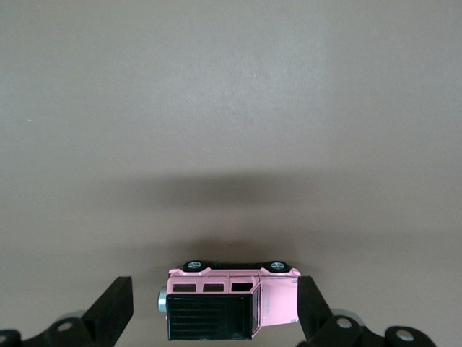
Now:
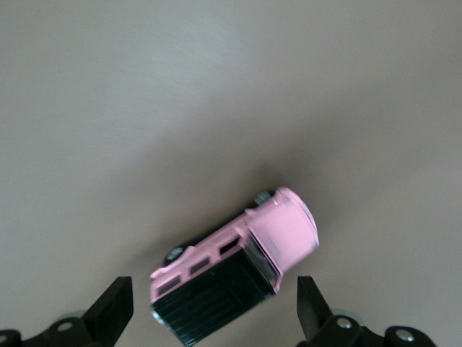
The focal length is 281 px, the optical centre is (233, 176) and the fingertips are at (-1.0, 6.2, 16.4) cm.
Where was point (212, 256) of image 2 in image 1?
[225, 287]
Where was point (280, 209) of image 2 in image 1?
[286, 281]
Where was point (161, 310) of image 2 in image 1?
[171, 303]
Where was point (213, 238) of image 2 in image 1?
[230, 274]
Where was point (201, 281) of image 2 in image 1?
[209, 300]
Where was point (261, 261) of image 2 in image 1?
[255, 310]
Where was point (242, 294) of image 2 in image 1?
[231, 326]
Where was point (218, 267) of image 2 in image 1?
[226, 297]
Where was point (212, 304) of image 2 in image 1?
[207, 320]
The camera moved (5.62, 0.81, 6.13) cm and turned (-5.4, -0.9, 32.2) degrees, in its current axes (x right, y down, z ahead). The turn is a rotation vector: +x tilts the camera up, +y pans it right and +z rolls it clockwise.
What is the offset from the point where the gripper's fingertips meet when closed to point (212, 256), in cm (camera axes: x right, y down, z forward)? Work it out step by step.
In image 1: (225, 287)
Lens distortion: small
Without the rotation = (225, 287) rotated by (5.4, 0.9, -32.2) degrees = (281, 245)
Parallax in x = 281 - 212 = 69 px
Pixels from centre = 281 - 233 = 48 px
Depth = (focal length * move right - pixels from centre * move ahead) / parallax = (281 * 5.62 - 48 * 6.13) / 69 = (1579.22 - 294.24) / 69 = 1284.98 / 69 = 18.6 cm
Right of the camera = (x - centre x) * depth / focal length = (212 - 233) * 18.6 / 281 = -1.4 cm
Down from the camera = (y - centre y) * depth / focal length = (256 - 176) * 18.6 / 281 = 5.3 cm
Offset = (right, down, depth) - fingertips = (-1.4, 5.3, 18.6) - (-1.0, 6.2, 16.4) = (-0.4, -0.9, 2.2) cm
Between the fingers? no
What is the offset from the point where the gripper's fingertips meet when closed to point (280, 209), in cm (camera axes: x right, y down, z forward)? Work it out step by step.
In image 1: (286, 281)
Lens distortion: small
Without the rotation = (286, 281) rotated by (5.4, 0.9, -32.2) degrees = (329, 209)
Parallax in x = 329 - 280 = 49 px
Pixels from centre = 329 - 233 = 96 px
Depth = (focal length * move right - pixels from centre * move ahead) / parallax = (281 * 5.62 - 96 * 6.13) / 49 = (1579.22 - 588.48) / 49 = 990.74 / 49 = 20.2 cm
Right of the camera = (x - centre x) * depth / focal length = (280 - 233) * 20.2 / 281 = 3.4 cm
Down from the camera = (y - centre y) * depth / focal length = (209 - 176) * 20.2 / 281 = 2.4 cm
Offset = (right, down, depth) - fingertips = (3.4, 2.4, 20.2) - (-1.0, 6.2, 16.4) = (4.4, -3.8, 3.8) cm
Between the fingers? no
